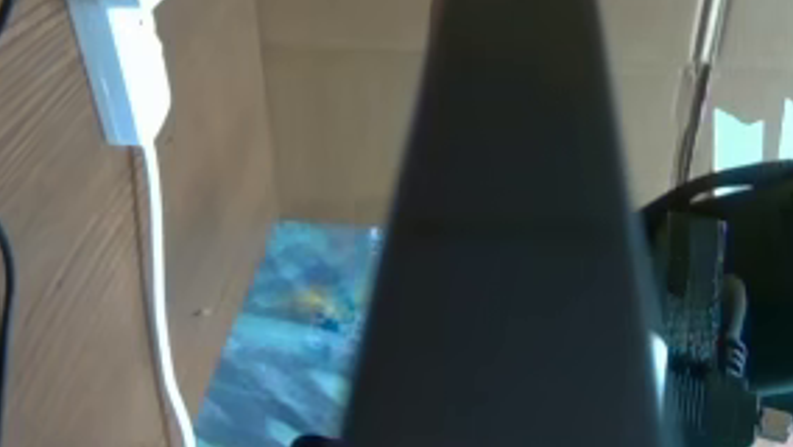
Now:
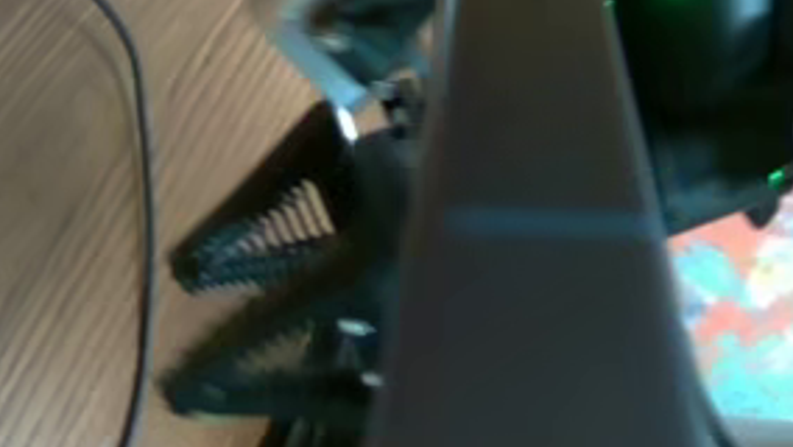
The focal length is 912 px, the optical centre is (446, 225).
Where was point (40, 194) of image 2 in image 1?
out of view
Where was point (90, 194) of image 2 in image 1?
out of view
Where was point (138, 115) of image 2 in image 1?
out of view
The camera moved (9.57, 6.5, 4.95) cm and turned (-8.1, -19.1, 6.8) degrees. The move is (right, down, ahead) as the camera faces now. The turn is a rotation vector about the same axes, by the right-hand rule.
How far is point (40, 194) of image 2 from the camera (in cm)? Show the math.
Match in image 1: out of view, so can't triangulate
Depth by eye ≈ 39.9 cm
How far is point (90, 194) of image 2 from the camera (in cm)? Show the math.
Match in image 1: out of view, so can't triangulate
Depth by eye ≈ 42.8 cm
